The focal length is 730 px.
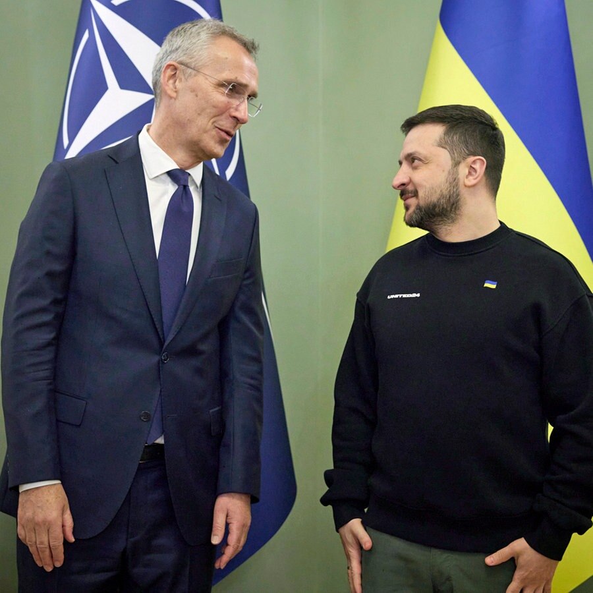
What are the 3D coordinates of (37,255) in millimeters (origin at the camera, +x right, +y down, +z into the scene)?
(-503, -79, 1420)

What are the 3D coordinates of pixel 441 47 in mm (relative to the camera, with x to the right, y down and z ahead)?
(447, -769, 2254)

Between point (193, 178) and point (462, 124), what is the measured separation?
25.4 inches

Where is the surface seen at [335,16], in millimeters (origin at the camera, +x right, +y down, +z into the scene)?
(153, -1094, 2846)

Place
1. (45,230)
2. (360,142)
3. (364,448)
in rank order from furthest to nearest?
(360,142), (364,448), (45,230)

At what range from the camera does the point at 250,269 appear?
170cm

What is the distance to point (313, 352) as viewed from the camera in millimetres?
2881

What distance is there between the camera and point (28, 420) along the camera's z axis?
138 cm

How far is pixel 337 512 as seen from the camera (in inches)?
66.3

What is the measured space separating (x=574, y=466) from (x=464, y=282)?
44cm

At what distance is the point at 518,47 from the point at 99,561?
5.72 feet

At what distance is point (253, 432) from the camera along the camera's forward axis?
163 cm

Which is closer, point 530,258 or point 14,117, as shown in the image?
point 530,258

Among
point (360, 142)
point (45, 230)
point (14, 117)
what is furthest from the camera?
point (360, 142)

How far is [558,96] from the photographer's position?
2.08 metres

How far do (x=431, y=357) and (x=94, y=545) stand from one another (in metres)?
0.80

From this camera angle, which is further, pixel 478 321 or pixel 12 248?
pixel 12 248

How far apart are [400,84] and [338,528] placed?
1.69 metres

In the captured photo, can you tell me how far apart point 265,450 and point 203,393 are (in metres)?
0.80

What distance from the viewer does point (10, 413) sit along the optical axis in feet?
4.61

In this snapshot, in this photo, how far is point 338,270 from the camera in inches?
112

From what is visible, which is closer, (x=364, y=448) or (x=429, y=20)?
(x=364, y=448)

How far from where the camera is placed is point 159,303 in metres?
1.49
